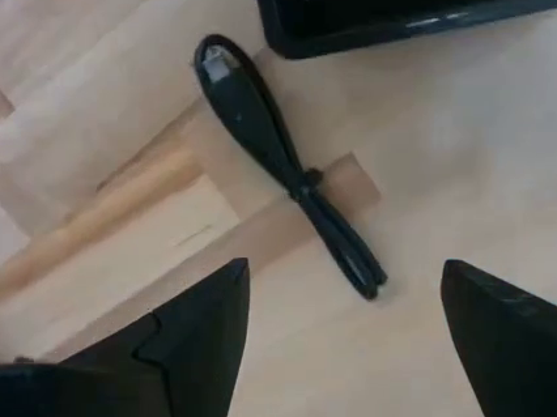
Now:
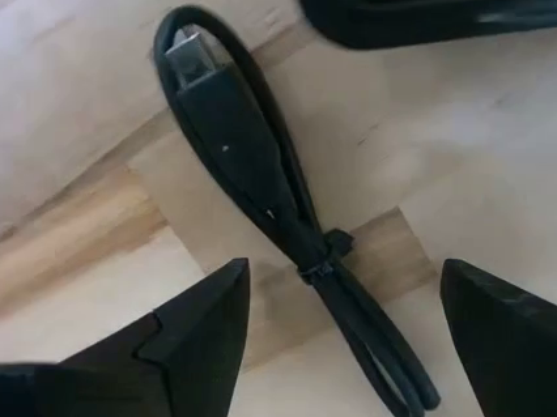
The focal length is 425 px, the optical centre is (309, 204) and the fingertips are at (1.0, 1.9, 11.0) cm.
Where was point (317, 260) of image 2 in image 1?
[301, 188]
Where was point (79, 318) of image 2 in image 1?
[148, 239]
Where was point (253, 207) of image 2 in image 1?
[258, 156]
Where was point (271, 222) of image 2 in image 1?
[270, 165]
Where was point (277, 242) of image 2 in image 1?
[276, 176]
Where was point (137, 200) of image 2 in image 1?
[184, 157]
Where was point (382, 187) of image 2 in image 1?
[340, 139]
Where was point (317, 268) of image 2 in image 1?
[301, 194]
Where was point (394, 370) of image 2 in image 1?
[359, 264]
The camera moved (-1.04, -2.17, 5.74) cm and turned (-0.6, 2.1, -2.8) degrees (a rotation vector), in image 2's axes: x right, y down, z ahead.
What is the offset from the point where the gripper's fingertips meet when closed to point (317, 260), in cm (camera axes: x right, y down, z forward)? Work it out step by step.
Same point in image 1: (301, 188)
Lens distortion: small
Corrected for the turn = (301, 188) rotated by (0.6, -2.1, 2.8) degrees = (286, 183)
Shift in y = 183 - 260 = -77 px
Pixels from centre = 183 - 204 = -21 px
Depth = (focal length * move down - pixels from centre * move ahead) / shift = (425 * (-2.17) - (-21) * 5.74) / (-77) = (-922.25 - (-120.54)) / (-77) = -801.71 / (-77) = 10.4 cm
Right of the camera = (x - centre x) * depth / focal length = (317 - 309) * 10.4 / 425 = 0.2 cm
Down from the camera = (y - centre y) * depth / focal length = (260 - 204) * 10.4 / 425 = 1.4 cm
Offset = (right, down, depth) - fingertips = (0.2, 1.4, 10.4) - (1.0, 1.9, 11.0) = (-0.8, -0.5, -0.6) cm
Between the fingers? yes
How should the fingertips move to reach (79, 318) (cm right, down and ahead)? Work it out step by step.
Same point in image 1: (148, 239)
Lens distortion: small
Corrected for the turn = (148, 239) rotated by (0.6, -2.1, 2.8) degrees = (129, 227)
Shift in y = 227 - 318 = -91 px
Pixels from centre = 227 - 204 = 23 px
Depth = (focal length * move down - pixels from centre * move ahead) / shift = (425 * (-2.17) - 23 * 5.74) / (-91) = (-922.25 - 132.02) / (-91) = -1054.27 / (-91) = 11.6 cm
Right of the camera = (x - centre x) * depth / focal length = (79 - 309) * 11.6 / 425 = -6.3 cm
Down from the camera = (y - centre y) * depth / focal length = (318 - 204) * 11.6 / 425 = 3.1 cm
Offset = (right, down, depth) - fingertips = (-6.3, 3.1, 11.6) - (1.0, 1.9, 11.0) = (-7.3, 1.2, 0.6) cm
Between the fingers? no
